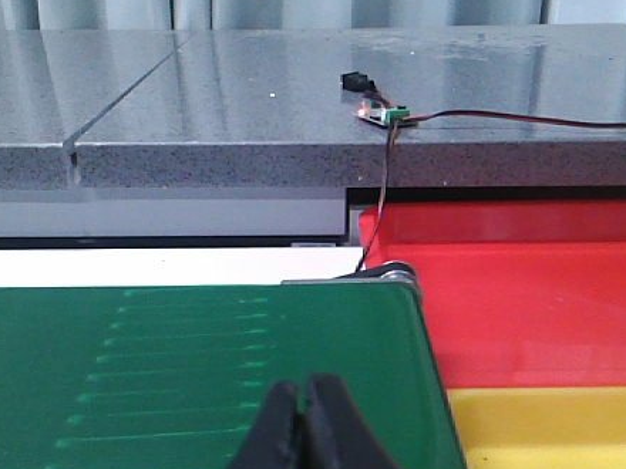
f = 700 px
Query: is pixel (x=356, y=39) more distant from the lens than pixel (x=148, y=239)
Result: Yep.
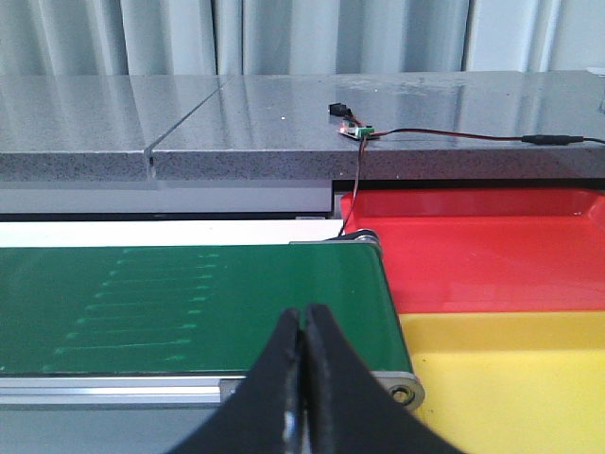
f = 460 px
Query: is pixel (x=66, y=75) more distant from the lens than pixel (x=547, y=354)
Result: Yep.
